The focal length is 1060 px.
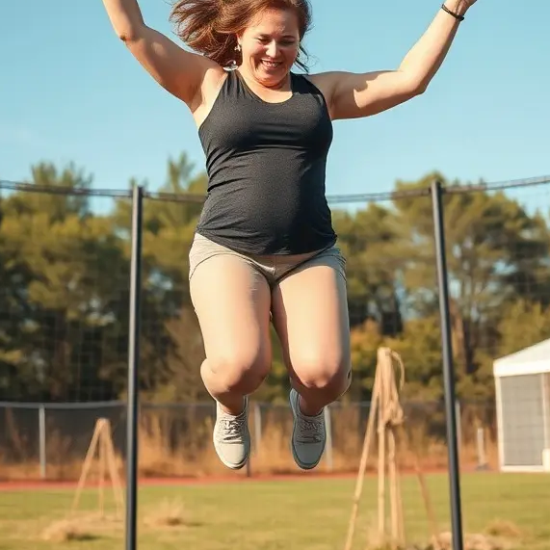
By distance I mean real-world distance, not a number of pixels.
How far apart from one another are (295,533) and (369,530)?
8.20ft

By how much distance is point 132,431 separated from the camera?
3952mm

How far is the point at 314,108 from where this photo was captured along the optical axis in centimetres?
231

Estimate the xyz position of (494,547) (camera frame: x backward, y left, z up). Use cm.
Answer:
(-769, -160, -198)

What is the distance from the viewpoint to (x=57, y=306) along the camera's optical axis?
13912mm

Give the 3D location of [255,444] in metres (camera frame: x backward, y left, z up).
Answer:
(-14.44, 0.26, -2.32)

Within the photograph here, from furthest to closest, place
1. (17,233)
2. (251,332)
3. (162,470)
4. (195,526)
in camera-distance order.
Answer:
(17,233) > (162,470) > (195,526) > (251,332)

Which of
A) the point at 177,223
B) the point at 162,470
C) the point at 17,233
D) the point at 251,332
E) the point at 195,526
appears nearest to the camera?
the point at 251,332

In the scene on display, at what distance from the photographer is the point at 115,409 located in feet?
43.8

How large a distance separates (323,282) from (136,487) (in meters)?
1.95

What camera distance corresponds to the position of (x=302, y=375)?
2.27 metres

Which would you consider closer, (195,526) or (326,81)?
(326,81)

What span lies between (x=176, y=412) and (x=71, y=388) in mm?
1955

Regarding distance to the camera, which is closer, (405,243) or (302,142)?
(302,142)

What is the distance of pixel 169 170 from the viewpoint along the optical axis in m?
22.9

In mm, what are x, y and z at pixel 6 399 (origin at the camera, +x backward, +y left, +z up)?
(-12591, 3202, -1480)

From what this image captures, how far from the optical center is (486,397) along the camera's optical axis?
1336cm

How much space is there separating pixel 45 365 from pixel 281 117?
11.6 meters

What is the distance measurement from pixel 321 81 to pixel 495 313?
39.6 ft

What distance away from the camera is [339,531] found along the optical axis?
9800 mm

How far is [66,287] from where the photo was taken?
1462 centimetres

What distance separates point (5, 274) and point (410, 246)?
619 centimetres

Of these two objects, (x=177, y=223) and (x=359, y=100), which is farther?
(x=177, y=223)
